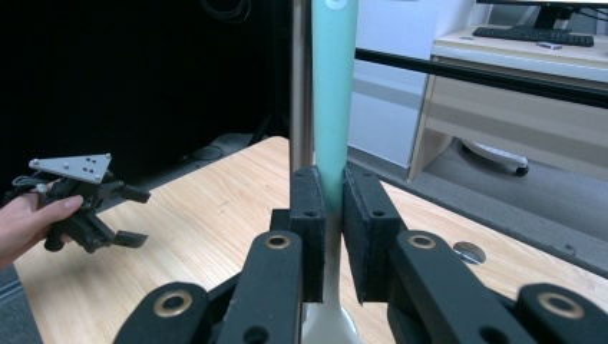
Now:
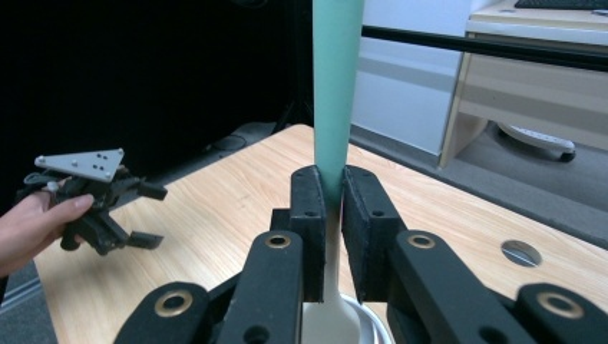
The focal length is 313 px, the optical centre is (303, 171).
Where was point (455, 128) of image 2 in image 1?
[422, 143]
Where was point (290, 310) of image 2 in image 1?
on the gripper
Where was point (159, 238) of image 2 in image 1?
[144, 237]
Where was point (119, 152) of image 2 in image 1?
[107, 157]
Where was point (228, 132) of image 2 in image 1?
[208, 142]
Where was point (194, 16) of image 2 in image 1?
[174, 28]
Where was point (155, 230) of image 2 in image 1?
[138, 231]
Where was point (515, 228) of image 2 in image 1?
[467, 232]
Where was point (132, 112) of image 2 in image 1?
[108, 120]
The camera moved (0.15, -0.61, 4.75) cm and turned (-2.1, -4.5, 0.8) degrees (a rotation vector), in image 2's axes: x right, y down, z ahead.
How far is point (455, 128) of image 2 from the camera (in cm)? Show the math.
Same point in image 1: (422, 143)
Lens distortion: small
Without the rotation = (422, 143) rotated by (2.1, 4.5, -0.8) degrees = (451, 128)
Shift in x = 451 - 455 = -4 px, too small to triangulate
Depth by eye ≈ 156.5 cm
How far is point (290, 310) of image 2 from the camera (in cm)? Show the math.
Same point in image 1: it moves with the camera, so can't triangulate
Depth by eye ≈ 5.1 cm
